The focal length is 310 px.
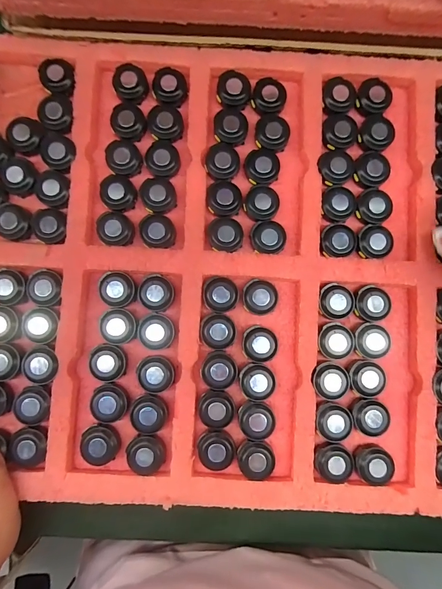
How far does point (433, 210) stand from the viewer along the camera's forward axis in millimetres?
266

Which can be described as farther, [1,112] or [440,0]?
[1,112]

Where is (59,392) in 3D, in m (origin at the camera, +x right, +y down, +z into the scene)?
(-0.129, 0.078, 0.249)

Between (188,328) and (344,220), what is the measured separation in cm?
16.5

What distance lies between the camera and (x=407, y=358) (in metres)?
0.27

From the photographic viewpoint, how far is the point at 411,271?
262mm

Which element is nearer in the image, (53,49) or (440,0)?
(440,0)

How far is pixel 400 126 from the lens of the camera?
0.28 m

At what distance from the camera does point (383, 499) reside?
246 mm

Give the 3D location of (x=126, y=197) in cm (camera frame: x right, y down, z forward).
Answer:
(-8.0, -8.2, 26.2)

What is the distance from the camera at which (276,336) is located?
10.48 inches

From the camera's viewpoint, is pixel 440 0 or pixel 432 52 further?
pixel 432 52

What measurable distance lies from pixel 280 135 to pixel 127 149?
0.13m

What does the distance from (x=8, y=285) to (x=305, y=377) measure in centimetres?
25.1

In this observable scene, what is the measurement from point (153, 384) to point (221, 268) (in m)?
0.11

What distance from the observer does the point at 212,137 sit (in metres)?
0.27

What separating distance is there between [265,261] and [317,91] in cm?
15.4

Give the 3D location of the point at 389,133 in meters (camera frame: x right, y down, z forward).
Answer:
(0.146, -0.139, 0.267)

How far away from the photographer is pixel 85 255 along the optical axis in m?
0.26

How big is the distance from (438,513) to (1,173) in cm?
44.6

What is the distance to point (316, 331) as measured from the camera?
0.26 meters
